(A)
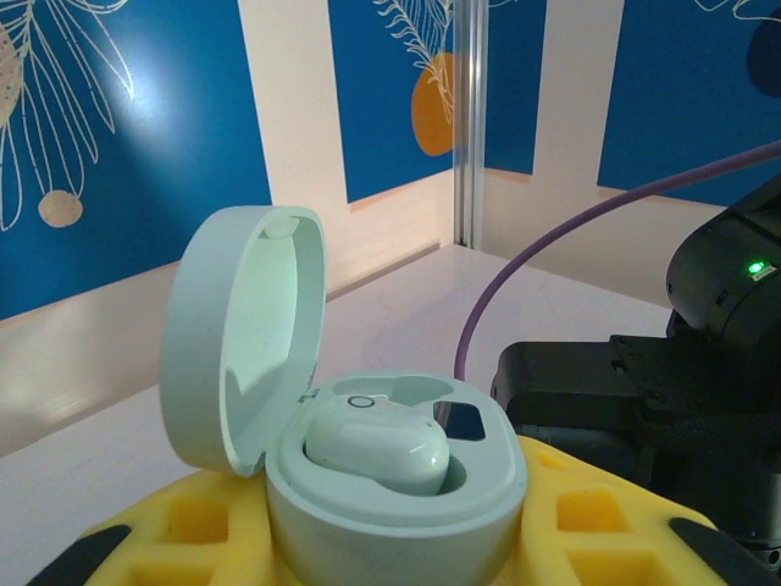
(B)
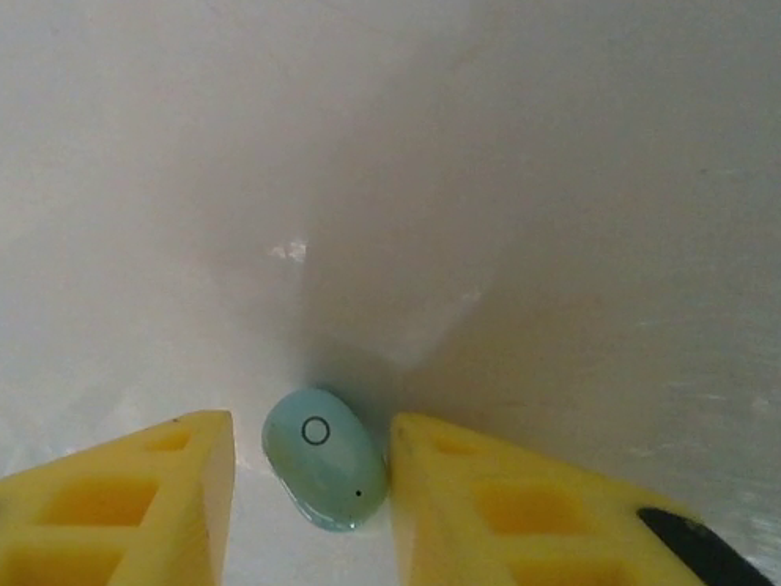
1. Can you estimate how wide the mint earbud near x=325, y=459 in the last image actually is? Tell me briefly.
1.5 centimeters or so.
